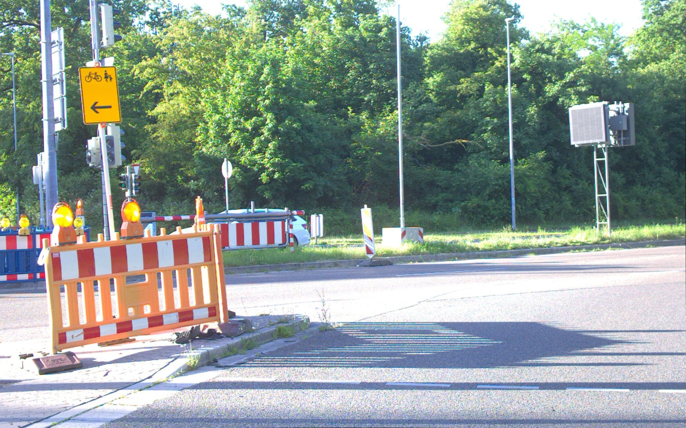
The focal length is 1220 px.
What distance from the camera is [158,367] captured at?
34.8 ft

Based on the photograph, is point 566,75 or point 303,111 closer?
point 303,111

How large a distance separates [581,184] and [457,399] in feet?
181

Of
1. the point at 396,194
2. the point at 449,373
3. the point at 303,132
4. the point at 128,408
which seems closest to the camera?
the point at 128,408

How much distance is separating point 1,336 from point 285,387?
214 inches

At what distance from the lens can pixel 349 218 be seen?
56314 mm

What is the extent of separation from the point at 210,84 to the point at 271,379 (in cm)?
5346

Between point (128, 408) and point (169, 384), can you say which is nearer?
point (128, 408)

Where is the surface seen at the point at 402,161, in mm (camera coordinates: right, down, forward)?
(3068, -2397, 60772)

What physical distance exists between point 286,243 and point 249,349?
51.2 feet

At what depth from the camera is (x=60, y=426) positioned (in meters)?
8.20

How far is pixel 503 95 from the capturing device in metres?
62.9

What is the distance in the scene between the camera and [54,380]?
10.3 meters

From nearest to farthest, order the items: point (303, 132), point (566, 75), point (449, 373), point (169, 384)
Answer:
point (169, 384) < point (449, 373) < point (303, 132) < point (566, 75)

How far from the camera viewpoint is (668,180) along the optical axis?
6810 cm

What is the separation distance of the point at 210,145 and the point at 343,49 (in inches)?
409

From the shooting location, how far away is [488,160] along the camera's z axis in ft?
203

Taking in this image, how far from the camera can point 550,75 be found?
219 feet

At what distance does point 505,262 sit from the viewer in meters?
27.5

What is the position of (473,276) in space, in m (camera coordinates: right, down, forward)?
(2.50, 1.25, 23.04)

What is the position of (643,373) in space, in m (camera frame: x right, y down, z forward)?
(2.59, 1.39, 10.47)

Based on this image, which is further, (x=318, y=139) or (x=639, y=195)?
(x=639, y=195)

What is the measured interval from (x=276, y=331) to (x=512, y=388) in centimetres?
360
